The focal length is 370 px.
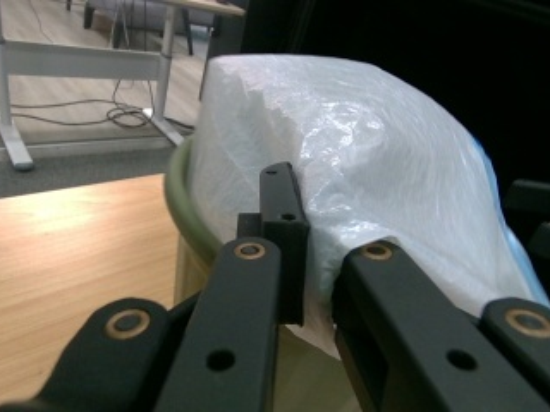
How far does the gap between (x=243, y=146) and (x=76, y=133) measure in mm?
1937

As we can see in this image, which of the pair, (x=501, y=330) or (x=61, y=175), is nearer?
(x=501, y=330)

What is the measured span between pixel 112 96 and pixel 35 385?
7.426 feet

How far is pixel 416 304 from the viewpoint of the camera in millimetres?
62

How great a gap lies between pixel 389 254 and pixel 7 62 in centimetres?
191.2

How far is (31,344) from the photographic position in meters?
0.30

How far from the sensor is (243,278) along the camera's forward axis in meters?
0.07

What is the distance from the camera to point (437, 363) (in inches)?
1.99

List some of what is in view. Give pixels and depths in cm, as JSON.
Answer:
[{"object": "olive-green round bin", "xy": [184, 210], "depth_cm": 18.1}]

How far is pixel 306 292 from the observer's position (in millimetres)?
90

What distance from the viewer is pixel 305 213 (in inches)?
3.66

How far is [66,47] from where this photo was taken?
1617 millimetres

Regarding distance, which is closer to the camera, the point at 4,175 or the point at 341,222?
the point at 341,222

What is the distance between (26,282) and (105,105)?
6.692 feet

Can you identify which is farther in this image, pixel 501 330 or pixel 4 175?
pixel 4 175

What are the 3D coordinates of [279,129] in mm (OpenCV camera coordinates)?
(2, -27, 134)

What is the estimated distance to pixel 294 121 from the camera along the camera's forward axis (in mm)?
128

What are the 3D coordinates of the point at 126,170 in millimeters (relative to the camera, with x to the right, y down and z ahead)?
(-672, -159, 1675)
